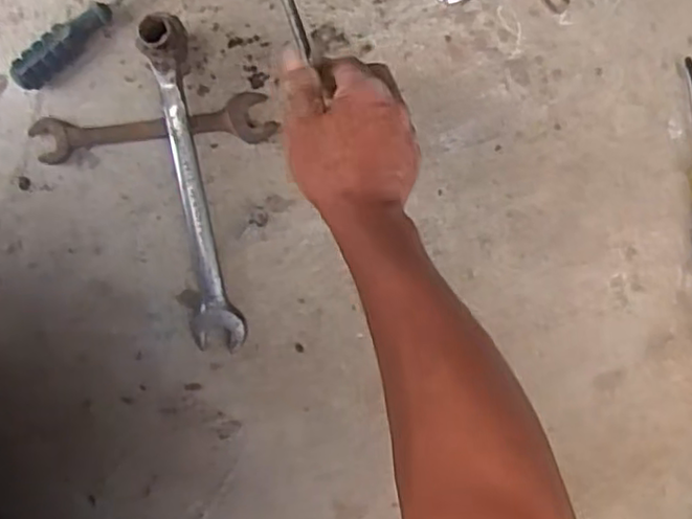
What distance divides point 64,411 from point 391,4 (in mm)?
448

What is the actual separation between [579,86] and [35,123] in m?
0.467

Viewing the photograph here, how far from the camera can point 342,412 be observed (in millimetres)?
577

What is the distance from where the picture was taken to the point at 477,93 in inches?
23.52

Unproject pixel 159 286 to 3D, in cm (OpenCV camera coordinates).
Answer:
(-15.7, 2.3, 59.5)

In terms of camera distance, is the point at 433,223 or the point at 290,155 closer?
the point at 290,155

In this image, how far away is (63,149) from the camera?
595 millimetres

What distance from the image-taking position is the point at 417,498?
0.295m

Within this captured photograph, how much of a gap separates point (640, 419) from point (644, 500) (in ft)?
0.223

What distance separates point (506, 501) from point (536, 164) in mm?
377

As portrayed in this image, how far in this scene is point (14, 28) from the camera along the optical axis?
59.8cm

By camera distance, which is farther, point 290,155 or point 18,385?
point 18,385

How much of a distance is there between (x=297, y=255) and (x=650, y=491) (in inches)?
13.95

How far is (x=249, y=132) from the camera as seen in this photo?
1.950ft

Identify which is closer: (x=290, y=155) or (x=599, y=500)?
(x=290, y=155)

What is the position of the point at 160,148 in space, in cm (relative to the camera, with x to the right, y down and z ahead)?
(-15.6, -9.4, 59.4)

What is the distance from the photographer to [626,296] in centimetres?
58.7

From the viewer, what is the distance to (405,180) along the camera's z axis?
17.47 inches

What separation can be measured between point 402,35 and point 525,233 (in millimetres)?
202

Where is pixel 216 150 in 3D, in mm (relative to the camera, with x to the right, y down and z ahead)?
(-110, -93, 598)

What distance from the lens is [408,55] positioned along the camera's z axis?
60.4 cm
